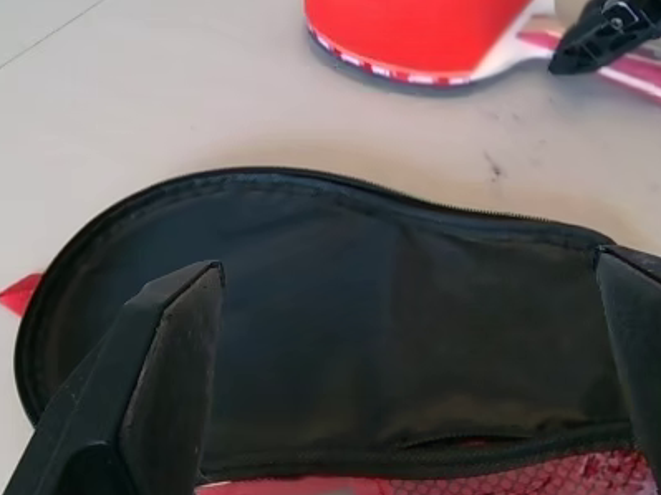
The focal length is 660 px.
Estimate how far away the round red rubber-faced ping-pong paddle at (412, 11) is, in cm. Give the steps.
True size ≈ 16.1 cm
Edge pixels: (305, 11), (554, 11)
Apparent size = 554 − 305 = 249 px
Depth = focal length × true size ÷ apparent size = 660 × 16.1 ÷ 249 = 42.7 cm
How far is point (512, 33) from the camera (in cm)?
40.3
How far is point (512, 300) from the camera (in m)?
0.28
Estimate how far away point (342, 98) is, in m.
0.39
